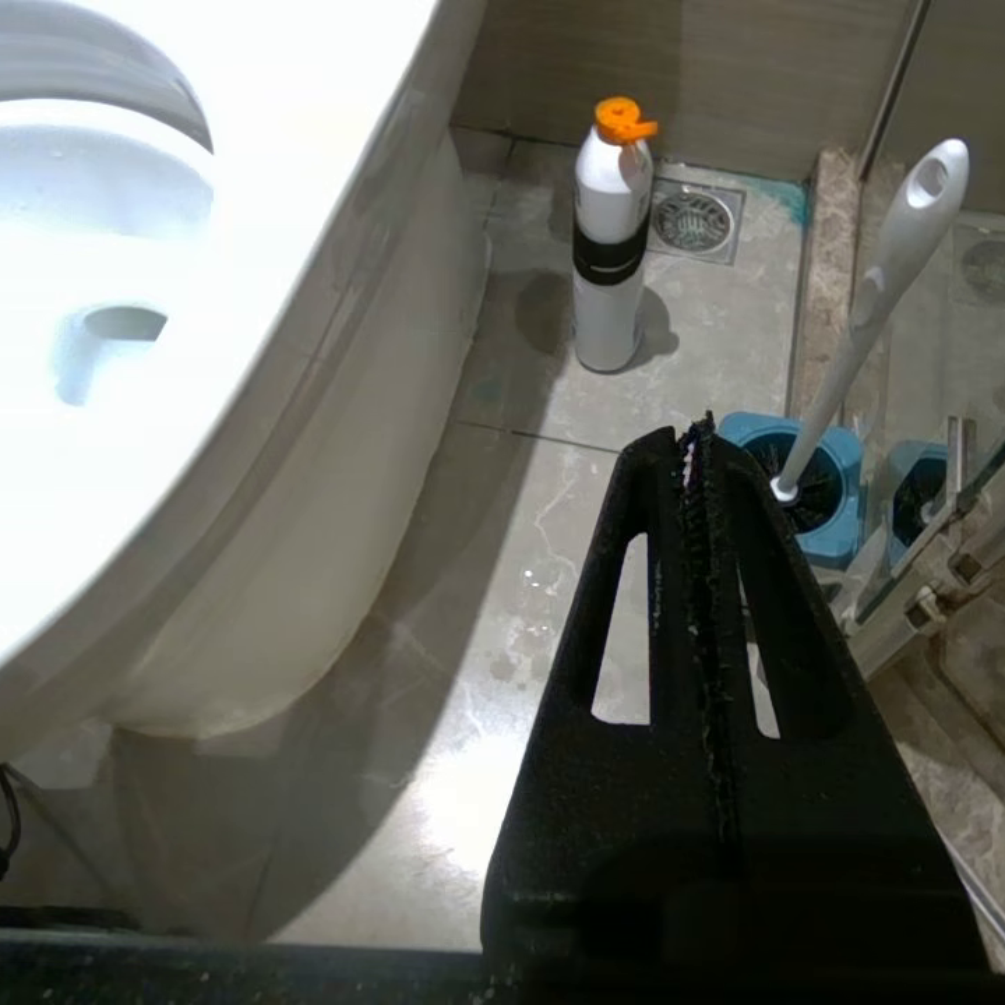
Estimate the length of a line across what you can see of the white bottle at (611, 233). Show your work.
Real size ≈ 5.6 cm
Endpoints: (573, 231), (647, 236)
Apparent size = √((647 - 573)² + (236 - 231)²) = 74 px
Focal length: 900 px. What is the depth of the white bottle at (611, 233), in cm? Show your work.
Depth = focal length × real size / apparent size = 900 × 5.6 / 74 = 68.1 cm
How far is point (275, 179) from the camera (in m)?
0.402
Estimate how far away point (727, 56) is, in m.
0.809
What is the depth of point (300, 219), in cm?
39.2
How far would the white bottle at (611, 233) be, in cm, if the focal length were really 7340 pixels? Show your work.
Depth = focal length × real size / apparent size = 7340 × 5.6 / 74 = 555.5 cm
